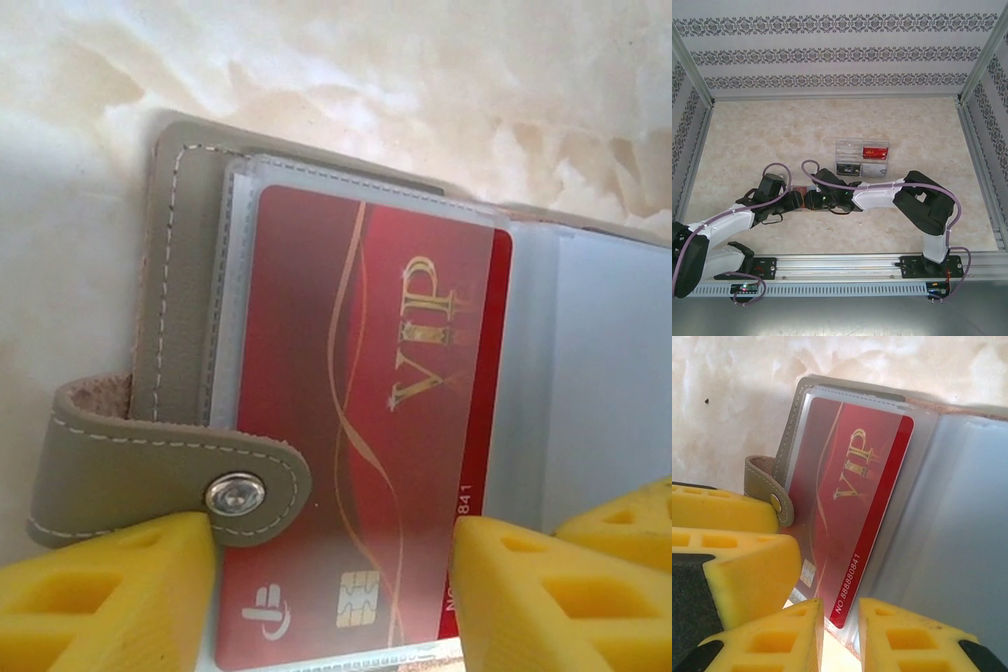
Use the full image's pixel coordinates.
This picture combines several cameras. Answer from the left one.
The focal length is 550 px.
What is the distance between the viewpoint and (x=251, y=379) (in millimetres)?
92

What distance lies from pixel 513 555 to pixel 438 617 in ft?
0.151

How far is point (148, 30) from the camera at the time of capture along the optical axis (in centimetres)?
9.1

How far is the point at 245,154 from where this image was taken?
9.7 centimetres

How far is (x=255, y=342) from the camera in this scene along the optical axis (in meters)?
0.092

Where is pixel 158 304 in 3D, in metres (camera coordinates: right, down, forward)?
(-0.029, -0.005, 0.090)

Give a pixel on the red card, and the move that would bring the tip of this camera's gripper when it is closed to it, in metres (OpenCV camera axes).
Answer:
(364,420), offset (0.006, -0.020, 0.008)

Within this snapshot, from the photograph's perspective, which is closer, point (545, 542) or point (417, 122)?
point (545, 542)

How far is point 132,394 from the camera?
0.089 metres

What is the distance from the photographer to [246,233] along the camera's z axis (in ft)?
0.304

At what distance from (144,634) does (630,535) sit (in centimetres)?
8.8

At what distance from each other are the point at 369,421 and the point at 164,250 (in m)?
0.047

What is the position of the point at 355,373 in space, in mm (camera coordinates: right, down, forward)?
(3, 7, 100)

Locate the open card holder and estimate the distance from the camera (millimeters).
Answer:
[175, 281], 90 millimeters

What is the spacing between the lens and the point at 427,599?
110mm

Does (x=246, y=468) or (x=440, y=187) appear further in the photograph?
(x=440, y=187)

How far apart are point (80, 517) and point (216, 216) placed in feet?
0.169

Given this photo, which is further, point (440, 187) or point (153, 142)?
point (440, 187)

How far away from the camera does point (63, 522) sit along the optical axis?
0.256 ft
